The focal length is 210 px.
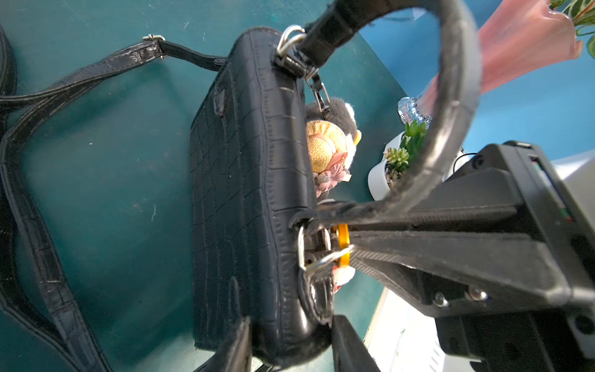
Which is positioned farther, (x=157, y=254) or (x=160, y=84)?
(x=160, y=84)

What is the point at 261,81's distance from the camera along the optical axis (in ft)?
0.371

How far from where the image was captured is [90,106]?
181mm

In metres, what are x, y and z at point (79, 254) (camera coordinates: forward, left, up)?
(0.152, 0.158, -0.041)

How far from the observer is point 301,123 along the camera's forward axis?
0.112 m

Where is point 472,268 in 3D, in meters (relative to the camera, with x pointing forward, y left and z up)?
(0.073, -0.062, -0.024)

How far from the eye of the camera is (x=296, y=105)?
0.113m

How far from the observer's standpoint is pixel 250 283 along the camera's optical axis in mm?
98

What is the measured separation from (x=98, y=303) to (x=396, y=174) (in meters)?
0.344

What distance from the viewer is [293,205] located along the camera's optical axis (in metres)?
0.098

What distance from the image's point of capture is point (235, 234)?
11.3 centimetres

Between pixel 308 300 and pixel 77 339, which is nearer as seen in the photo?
pixel 308 300

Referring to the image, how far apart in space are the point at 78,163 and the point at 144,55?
0.115 metres

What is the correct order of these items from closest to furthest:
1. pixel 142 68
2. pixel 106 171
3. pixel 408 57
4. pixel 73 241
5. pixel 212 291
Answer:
1. pixel 212 291
2. pixel 73 241
3. pixel 106 171
4. pixel 142 68
5. pixel 408 57

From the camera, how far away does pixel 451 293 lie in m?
0.095

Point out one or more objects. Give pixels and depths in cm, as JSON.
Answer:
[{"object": "long thin black strap", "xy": [106, 66], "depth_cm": 18.7}, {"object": "small glossy black crocodile-textured handbag", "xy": [251, 193], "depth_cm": 10.4}, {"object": "plush decoration", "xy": [325, 145], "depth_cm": 16.2}]

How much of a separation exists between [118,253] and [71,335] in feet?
0.169

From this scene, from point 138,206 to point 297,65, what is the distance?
0.168 metres
